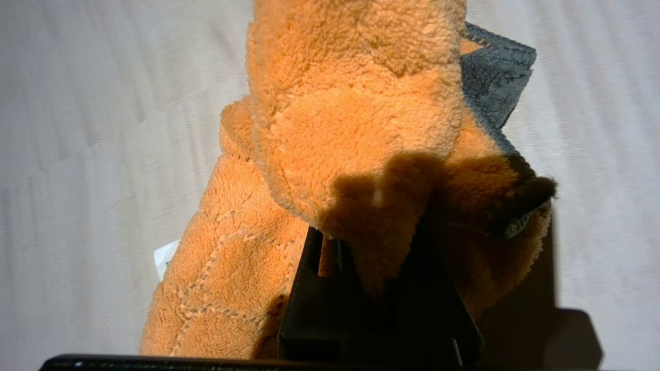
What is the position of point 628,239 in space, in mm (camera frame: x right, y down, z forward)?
(105, 18, 118)

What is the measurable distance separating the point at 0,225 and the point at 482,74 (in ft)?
0.84

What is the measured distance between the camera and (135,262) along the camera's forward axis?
0.17 metres

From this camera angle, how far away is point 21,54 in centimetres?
19.4

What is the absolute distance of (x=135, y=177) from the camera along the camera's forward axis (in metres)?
0.17

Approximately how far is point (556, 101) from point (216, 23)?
154 mm

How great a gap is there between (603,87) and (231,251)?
0.489 ft

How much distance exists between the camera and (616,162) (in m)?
0.12

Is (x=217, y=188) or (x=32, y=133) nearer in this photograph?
(x=217, y=188)

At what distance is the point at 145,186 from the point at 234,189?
0.225ft

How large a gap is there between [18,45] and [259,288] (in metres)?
0.21

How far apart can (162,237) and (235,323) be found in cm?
6.9

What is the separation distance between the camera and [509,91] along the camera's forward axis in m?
0.12

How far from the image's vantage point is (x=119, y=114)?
0.571 feet

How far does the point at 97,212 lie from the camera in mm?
173

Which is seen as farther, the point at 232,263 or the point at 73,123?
the point at 73,123

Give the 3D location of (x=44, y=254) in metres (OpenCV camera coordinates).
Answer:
(-0.156, 0.035, 0.180)

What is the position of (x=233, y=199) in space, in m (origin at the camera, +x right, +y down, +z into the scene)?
(-0.037, 0.004, 0.127)

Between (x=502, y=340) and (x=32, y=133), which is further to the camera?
(x=32, y=133)

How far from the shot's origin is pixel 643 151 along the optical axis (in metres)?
0.12

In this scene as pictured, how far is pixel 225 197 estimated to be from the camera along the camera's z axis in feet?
0.42
